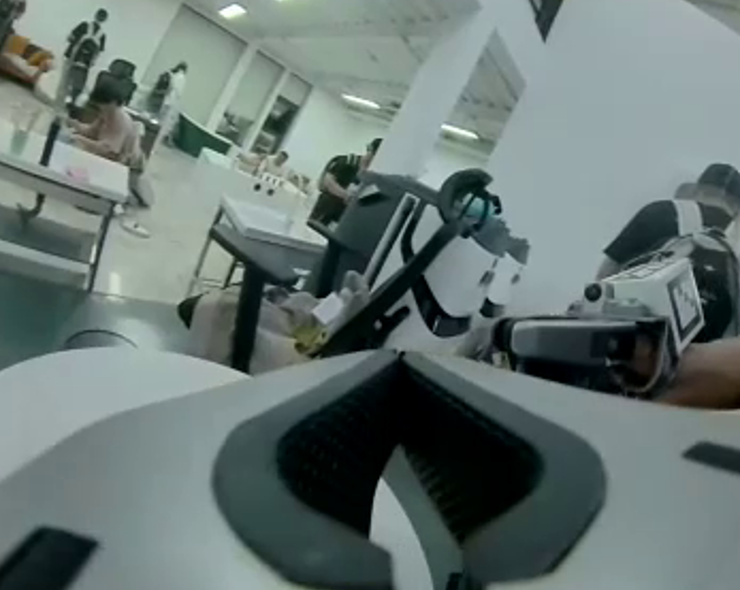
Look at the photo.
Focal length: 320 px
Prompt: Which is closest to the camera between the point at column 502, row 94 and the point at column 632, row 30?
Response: The point at column 632, row 30.

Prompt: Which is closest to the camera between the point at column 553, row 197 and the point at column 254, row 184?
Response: The point at column 553, row 197.

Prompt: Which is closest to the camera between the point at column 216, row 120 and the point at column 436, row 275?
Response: The point at column 436, row 275.

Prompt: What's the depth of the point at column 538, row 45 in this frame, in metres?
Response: Around 1.92 m.

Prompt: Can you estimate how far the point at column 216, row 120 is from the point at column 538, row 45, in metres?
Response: Around 4.80 m.

